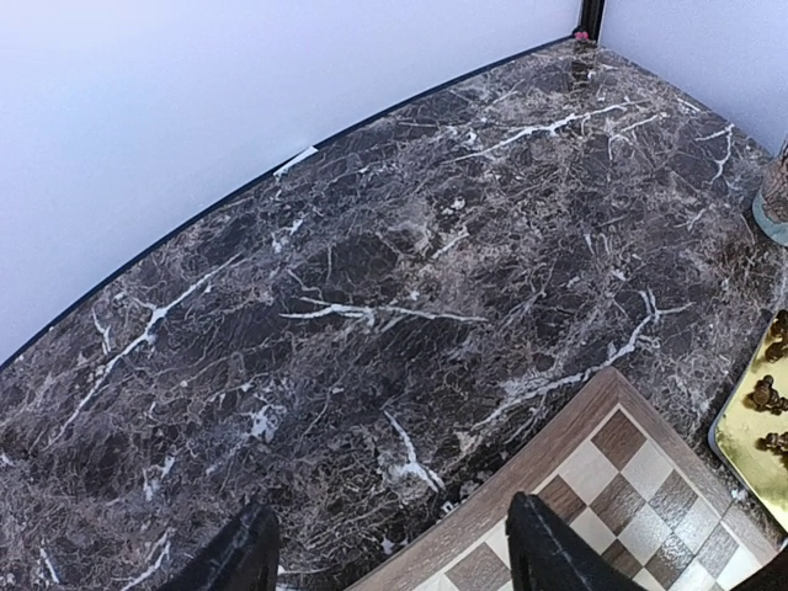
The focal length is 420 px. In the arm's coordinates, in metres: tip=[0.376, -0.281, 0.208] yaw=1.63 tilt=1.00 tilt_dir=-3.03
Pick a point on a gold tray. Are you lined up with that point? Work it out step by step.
Gold tray: pixel (740, 427)
Where the gripper would land if it went straight down: (417, 534)
Offset right in the image ≈ 0.266 m
Offset up in the image ≈ 0.038 m
Image right, in the arm's axes = (cos(yaw), sin(yaw)) = (cos(1.63), sin(1.63)) = (-0.059, 0.998)
Image up, in the arm's axes = (-sin(yaw), cos(yaw)) = (-0.998, -0.059)
Move = offset right × image right + offset up × image up = 0.266 × (-0.059, 0.998) + 0.038 × (-0.998, -0.059) = (-0.054, 0.263) m
New position = tip + move = (0.376, -0.281) + (-0.054, 0.263) = (0.322, -0.018) m
Length of the move = √((-0.054)² + 0.263²) = 0.268 m
Lined up (within 0.02 m)? 0.268 ≥ 0.02, so no
